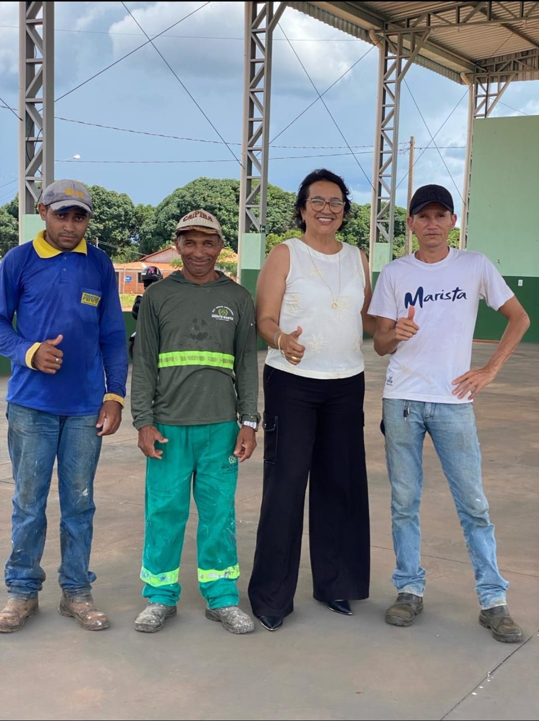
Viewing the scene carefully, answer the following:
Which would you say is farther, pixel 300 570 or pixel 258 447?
pixel 258 447

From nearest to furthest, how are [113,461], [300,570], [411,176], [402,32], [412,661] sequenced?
[412,661] → [300,570] → [113,461] → [402,32] → [411,176]

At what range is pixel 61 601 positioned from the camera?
329 centimetres

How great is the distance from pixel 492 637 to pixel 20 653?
1.68m

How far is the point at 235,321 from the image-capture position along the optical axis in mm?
3164

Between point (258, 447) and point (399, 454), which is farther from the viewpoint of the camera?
point (258, 447)

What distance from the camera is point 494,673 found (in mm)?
2795

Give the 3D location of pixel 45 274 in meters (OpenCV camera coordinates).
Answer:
(-0.80, -0.31, 3.04)

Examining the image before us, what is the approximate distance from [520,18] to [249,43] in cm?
470

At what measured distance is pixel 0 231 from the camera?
44.1 m

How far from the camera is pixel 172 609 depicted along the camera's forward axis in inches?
128

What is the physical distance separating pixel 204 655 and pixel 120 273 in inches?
1671

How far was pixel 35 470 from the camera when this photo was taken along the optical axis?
3070 millimetres

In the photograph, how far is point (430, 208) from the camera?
317 centimetres

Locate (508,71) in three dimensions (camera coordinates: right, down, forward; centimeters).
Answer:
(585, -705, 2078)

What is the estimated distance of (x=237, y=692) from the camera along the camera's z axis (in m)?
2.64

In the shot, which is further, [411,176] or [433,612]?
[411,176]

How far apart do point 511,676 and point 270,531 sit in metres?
0.98

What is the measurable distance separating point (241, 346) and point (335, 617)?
1.12 metres

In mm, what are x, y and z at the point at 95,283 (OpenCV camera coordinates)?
(-643, -283, 3143)

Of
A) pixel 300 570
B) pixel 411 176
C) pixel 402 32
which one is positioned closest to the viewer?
pixel 300 570

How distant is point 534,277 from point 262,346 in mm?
7372

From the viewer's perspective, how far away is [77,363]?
10.1 ft
